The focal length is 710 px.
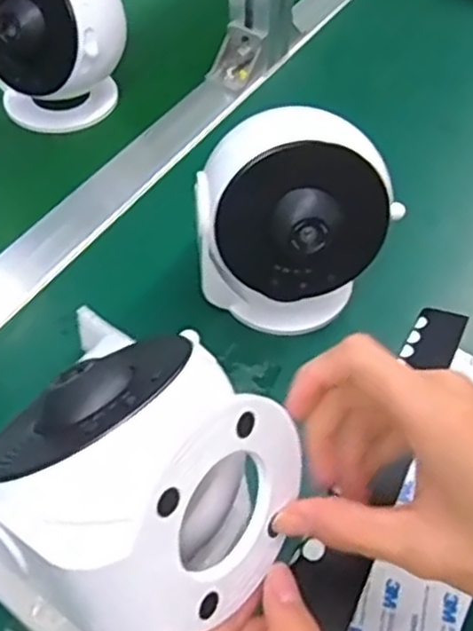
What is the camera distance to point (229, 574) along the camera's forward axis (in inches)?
11.29

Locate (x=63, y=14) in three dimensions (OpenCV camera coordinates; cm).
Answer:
(-11.8, -20.9, 47.3)

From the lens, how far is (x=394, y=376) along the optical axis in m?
0.277

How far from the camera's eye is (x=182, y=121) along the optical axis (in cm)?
58.9

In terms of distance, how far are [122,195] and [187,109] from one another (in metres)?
0.093

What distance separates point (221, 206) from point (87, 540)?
184 millimetres

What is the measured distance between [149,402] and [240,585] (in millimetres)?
78

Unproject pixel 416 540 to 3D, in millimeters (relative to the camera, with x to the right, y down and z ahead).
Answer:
(70, 83, 278)

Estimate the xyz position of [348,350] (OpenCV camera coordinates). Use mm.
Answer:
(46, 12, 285)

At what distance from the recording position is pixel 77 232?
1.821 ft

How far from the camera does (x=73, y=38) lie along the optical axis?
48.0cm

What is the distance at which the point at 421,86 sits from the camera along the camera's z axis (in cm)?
58.4

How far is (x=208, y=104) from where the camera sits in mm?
583

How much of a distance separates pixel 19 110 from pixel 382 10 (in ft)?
1.128

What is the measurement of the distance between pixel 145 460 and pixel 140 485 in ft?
0.035

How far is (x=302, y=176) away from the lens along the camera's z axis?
1.213 ft

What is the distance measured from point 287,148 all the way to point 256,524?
184 millimetres

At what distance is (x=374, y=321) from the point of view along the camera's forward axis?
480 millimetres
